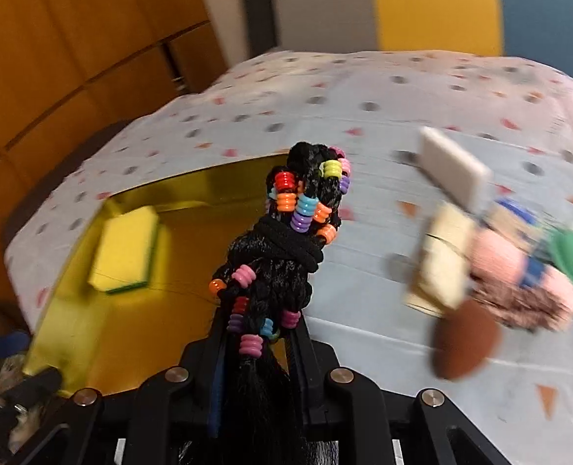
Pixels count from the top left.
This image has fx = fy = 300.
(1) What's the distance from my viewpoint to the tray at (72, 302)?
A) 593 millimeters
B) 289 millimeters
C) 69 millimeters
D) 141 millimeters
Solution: B
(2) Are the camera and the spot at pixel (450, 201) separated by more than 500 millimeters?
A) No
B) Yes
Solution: A
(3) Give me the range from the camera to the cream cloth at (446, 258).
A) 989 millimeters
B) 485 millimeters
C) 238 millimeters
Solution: C
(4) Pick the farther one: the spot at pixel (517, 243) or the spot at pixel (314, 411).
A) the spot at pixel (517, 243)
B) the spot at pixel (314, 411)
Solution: A
